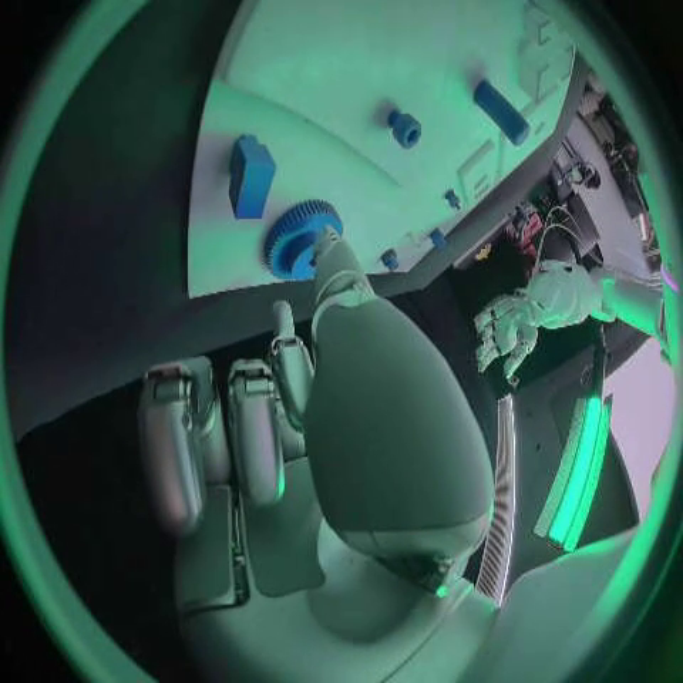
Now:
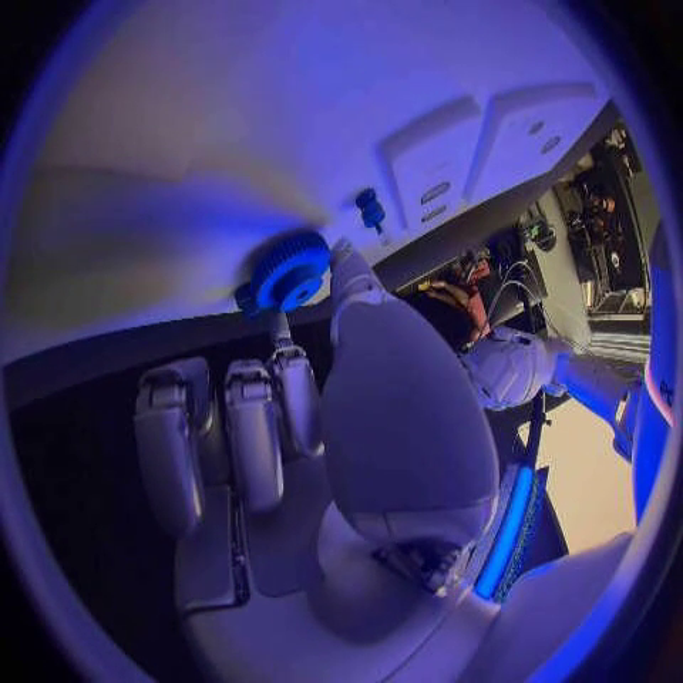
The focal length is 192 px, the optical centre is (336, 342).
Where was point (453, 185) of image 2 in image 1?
[489, 174]
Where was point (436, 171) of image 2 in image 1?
[479, 173]
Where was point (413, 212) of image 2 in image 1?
[470, 195]
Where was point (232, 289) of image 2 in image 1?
[382, 252]
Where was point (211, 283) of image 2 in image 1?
[376, 247]
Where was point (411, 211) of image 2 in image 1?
[470, 194]
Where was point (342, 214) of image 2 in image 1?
[438, 203]
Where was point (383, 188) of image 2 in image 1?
[456, 187]
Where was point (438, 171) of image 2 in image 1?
[481, 172]
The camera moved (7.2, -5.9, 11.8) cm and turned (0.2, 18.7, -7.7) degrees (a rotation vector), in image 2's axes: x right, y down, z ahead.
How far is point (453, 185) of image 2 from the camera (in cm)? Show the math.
In image 1: (489, 174)
Lens distortion: too large to triangulate
Estimated depth ≈ 10.8 cm
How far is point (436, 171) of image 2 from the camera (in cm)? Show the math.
In image 1: (479, 173)
Lens distortion: too large to triangulate
Estimated depth ≈ 8.7 cm
